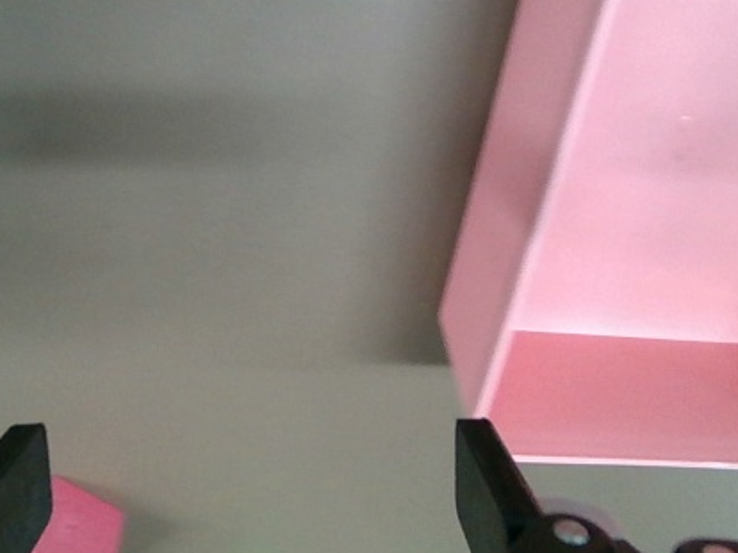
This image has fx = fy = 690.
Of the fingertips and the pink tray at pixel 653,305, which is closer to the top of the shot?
the pink tray at pixel 653,305
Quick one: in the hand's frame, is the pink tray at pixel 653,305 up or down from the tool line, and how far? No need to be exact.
5 cm down
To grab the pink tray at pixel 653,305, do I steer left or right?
right
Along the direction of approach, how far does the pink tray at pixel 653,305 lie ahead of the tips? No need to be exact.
approximately 27 cm
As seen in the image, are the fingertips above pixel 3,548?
yes
